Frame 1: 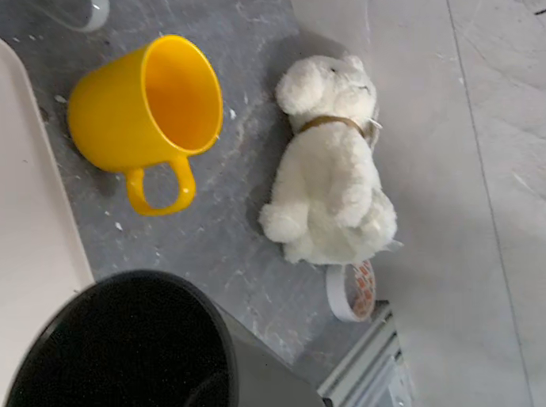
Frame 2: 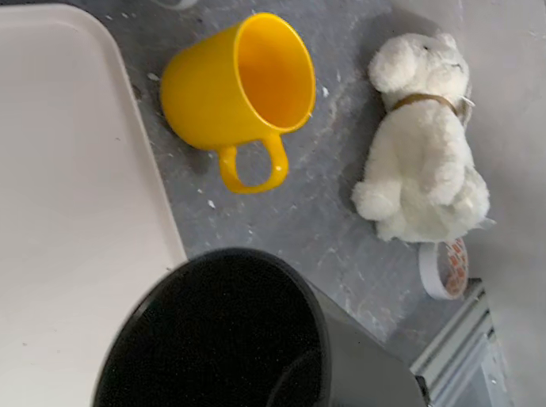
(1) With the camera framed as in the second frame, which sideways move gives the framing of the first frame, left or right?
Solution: Right.
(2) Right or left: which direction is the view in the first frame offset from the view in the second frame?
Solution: Right.
